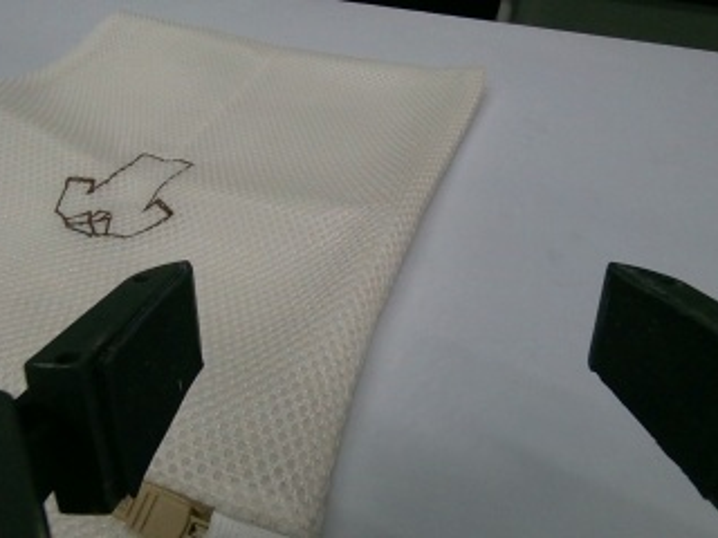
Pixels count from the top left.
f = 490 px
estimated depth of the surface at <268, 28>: 39.0 centimetres
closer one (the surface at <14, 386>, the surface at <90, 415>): the surface at <90, 415>
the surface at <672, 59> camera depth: 36.2 centimetres
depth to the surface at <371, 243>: 22.0 centimetres
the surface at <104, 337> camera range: 6.8 centimetres
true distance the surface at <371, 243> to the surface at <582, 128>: 16.5 centimetres
